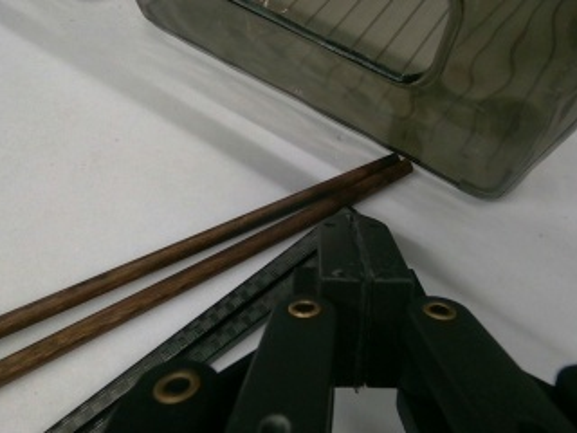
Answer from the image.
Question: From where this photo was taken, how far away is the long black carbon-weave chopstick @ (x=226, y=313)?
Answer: 9.0 cm

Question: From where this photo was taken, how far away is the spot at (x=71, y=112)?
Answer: 14.1 cm

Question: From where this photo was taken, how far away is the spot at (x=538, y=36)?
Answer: 6.8 cm

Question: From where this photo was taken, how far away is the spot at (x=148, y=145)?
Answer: 13.2 cm

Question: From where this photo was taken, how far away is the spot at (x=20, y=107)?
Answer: 14.3 cm

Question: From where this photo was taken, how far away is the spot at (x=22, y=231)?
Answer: 12.3 cm

